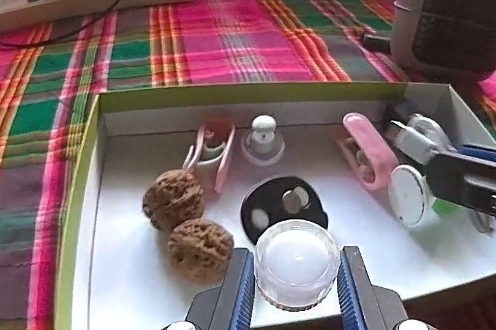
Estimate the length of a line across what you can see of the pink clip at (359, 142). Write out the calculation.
Physical span ≈ 4.6 cm
Endpoints: (343, 119), (387, 182)
Span in the image = √((387 - 343)² + (182 - 119)²) = 77 px
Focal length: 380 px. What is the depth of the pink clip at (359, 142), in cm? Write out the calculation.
Depth = focal length × physical span / span in the image = 380 × 4.6 / 77 = 22.7 cm
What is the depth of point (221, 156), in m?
0.202
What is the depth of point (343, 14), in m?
0.412
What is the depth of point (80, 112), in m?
0.233
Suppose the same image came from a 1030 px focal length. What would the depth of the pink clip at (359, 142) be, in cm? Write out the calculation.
Depth = focal length × physical span / span in the image = 1030 × 4.6 / 77 = 61.5 cm
